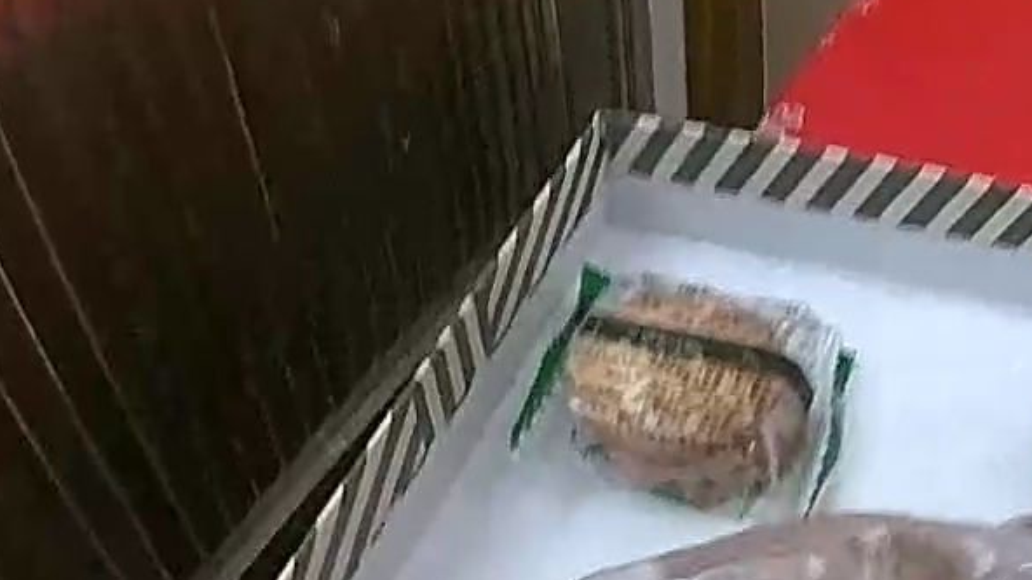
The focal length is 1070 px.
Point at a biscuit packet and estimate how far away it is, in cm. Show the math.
Location: (706, 396)
Endpoints: (554, 339), (841, 439)
Size in pixels = sqrt((841 - 554)**2 + (439 - 339)**2) = 304 px
Real size ~ 6.7 cm
Depth = focal length * real size / size in pixels = 1070 * 6.7 / 304 = 23.6 cm
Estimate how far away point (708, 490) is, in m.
0.224
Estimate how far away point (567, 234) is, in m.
0.271
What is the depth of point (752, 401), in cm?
22.2
